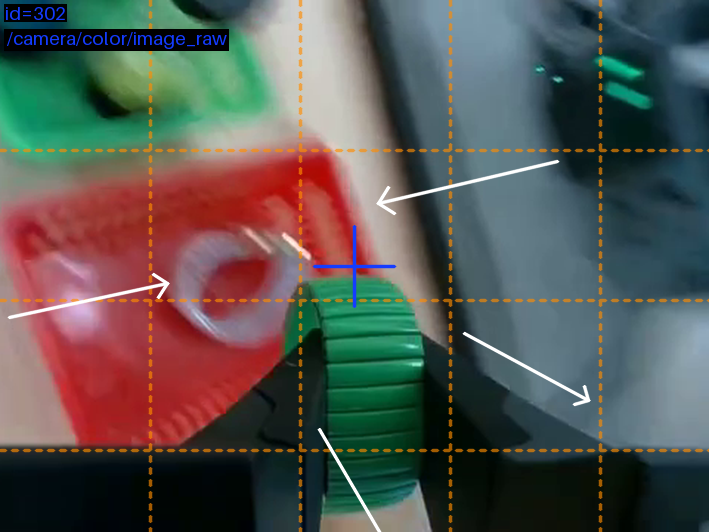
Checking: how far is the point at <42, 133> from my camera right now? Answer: I'd estimate 20.4 cm.
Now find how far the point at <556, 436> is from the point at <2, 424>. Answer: I get 20.5 cm.
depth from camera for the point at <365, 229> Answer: About 33.8 cm.
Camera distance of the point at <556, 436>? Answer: It's 6.3 cm away.
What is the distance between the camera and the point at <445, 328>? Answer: The camera is 37.4 cm from the point at <445, 328>.
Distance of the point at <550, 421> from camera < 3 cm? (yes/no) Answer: no
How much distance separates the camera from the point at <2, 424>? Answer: It's 17.8 cm away.
